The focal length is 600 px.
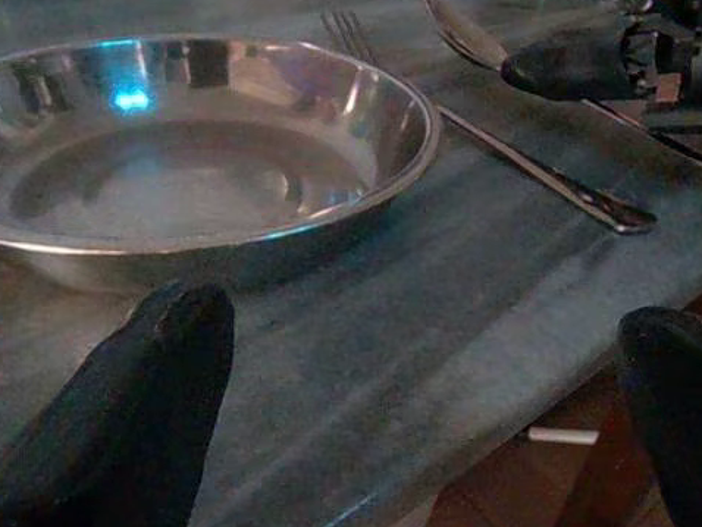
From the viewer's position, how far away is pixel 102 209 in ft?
0.650

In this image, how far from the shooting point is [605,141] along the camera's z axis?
258mm

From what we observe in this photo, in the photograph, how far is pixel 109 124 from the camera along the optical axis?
23.1 cm

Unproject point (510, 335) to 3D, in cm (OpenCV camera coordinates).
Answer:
(4.4, 2.0, 16.0)

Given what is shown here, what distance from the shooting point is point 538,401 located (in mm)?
145

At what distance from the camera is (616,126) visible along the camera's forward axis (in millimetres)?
272

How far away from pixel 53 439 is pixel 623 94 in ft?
0.761

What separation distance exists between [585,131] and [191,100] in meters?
0.172

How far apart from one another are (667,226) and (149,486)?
0.196 metres

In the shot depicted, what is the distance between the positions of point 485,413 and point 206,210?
116 millimetres

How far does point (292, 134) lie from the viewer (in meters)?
0.240

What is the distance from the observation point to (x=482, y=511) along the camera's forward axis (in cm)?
88.4

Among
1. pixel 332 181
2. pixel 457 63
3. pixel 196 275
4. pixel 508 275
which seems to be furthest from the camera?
pixel 457 63

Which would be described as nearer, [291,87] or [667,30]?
[667,30]

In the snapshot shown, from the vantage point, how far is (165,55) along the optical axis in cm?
24.3

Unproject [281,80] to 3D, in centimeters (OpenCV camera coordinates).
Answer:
(-2.8, -7.5, 24.9)

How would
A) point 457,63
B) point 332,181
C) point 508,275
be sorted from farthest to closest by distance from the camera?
point 457,63 → point 332,181 → point 508,275

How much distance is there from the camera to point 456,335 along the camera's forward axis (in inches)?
6.23

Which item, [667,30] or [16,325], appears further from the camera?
[667,30]

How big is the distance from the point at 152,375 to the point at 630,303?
0.148 m

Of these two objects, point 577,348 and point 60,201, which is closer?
point 577,348

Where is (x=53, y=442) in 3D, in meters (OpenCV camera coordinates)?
(-0.030, 0.018, 0.062)

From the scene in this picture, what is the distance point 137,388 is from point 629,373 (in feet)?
0.244
